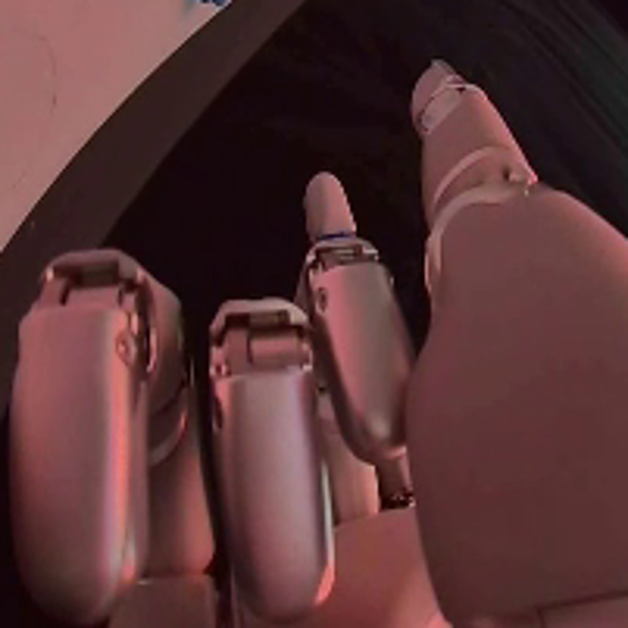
Query: Give the depth of point column 101, row 145 relative to the camera.
Result: 24.4 centimetres
Query: Give me the range from the camera to point column 76, row 120.
Result: 19.8 centimetres
Query: How much distance separates the camera from point column 513, row 54?
Result: 124.0 centimetres
Query: depth of point column 101, row 73
Result: 19.8 centimetres
Query: is point column 167, row 64 further away than 50 centimetres from cam
Write 1 for yes and 0 for no.
Result: 0
